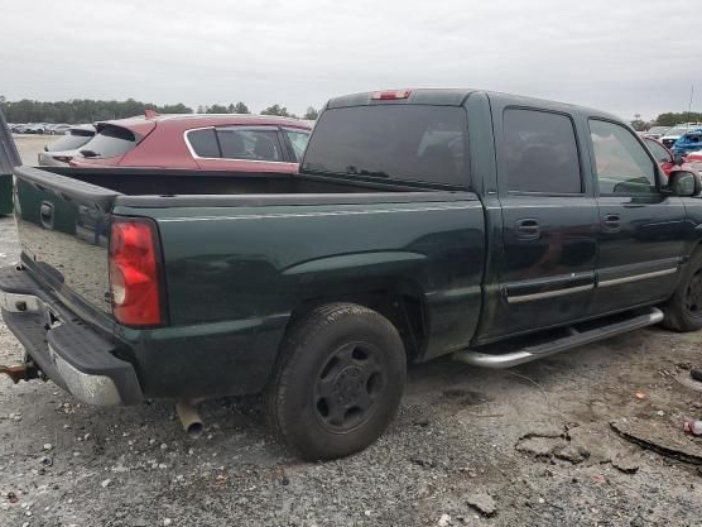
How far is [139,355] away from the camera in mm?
2417

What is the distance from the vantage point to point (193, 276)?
2430 millimetres

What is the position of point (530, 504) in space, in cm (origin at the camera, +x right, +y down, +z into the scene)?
(80, 108, 277)

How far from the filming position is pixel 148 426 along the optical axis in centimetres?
332

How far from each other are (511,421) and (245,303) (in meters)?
1.83

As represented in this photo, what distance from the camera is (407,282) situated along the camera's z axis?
3113mm

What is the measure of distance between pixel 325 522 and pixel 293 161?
17.0 feet

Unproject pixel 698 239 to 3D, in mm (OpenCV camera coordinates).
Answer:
(2751, -190, 4908)

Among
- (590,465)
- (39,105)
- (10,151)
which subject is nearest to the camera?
(590,465)

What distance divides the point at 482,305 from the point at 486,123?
1.02 meters

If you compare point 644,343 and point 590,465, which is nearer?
point 590,465

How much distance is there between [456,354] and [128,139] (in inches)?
179

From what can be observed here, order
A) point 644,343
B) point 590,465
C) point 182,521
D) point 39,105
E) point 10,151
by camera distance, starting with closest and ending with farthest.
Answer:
point 182,521 → point 590,465 → point 644,343 → point 10,151 → point 39,105

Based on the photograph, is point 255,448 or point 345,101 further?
point 345,101

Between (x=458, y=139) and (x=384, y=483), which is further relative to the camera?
(x=458, y=139)

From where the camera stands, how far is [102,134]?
22.9ft

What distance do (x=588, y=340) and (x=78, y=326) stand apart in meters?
3.08

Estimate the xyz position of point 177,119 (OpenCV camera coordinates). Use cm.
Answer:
(-187, -155, 664)

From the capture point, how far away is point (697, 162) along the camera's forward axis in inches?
563

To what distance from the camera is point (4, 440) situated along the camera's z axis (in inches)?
124

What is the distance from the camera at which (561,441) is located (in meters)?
3.35

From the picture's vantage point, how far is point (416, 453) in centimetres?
315

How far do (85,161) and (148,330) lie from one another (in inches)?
191
